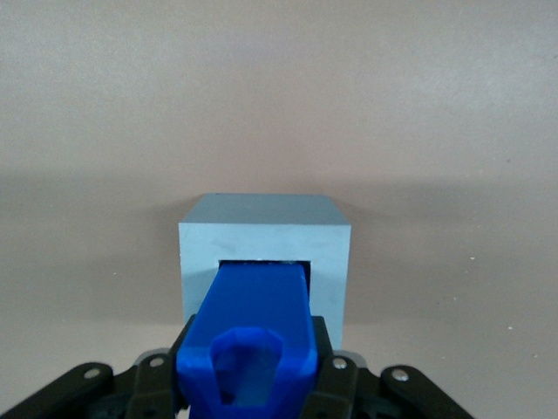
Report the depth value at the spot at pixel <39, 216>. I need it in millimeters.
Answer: 243 millimeters
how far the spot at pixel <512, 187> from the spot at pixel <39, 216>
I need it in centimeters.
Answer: 35.8 centimeters
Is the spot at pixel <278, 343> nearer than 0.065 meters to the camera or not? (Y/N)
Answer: N
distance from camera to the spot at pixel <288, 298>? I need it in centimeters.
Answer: 13.8 centimeters
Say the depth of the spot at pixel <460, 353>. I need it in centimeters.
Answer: 29.4 centimeters
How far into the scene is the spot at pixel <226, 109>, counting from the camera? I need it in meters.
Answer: 0.234 meters
